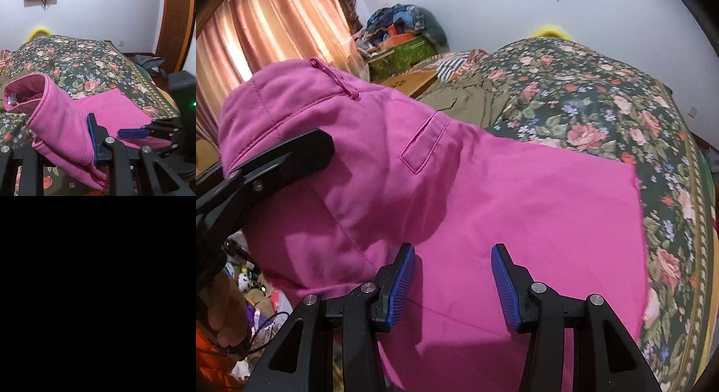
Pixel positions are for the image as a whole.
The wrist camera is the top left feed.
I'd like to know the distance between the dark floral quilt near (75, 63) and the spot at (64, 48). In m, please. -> Straight-line distance, the dark floral quilt near (75, 63) to the spot at (64, 48): 0.268 m.
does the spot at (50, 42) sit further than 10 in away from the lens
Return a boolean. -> True
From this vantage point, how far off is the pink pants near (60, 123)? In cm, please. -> From the viewpoint of this photo, the pink pants near (60, 123) is 7.0 cm away.
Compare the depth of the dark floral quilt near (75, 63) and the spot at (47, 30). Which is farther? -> As for the dark floral quilt near (75, 63) and the spot at (47, 30), the farther away is the spot at (47, 30).
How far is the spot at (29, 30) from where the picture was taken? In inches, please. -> The spot at (29, 30) lies at roughly 47.4 in from the camera.
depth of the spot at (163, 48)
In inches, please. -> Along the camera's viewing axis, the spot at (163, 48) is 77.5 in out.
